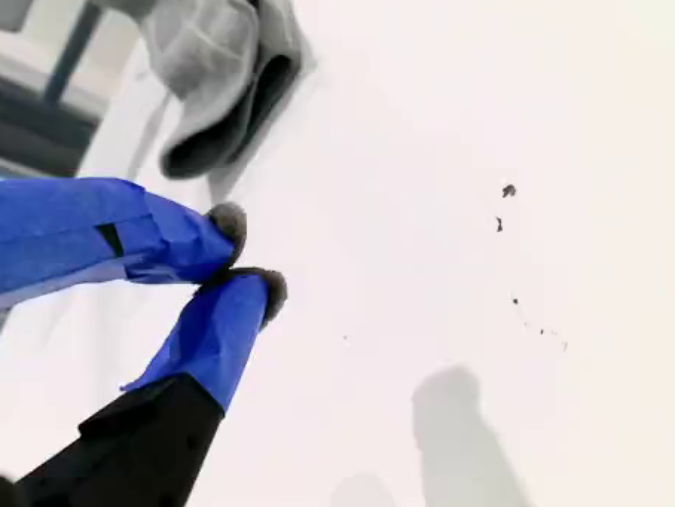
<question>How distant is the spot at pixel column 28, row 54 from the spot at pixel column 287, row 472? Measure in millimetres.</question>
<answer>1726</answer>
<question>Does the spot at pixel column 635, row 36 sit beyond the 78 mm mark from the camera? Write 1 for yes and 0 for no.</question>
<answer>1</answer>
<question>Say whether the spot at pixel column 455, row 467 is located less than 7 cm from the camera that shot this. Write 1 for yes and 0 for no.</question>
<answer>0</answer>
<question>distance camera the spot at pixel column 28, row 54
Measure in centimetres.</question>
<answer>165.2</answer>
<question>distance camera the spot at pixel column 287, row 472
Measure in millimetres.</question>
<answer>214</answer>
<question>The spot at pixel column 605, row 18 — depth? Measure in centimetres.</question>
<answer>16.1</answer>
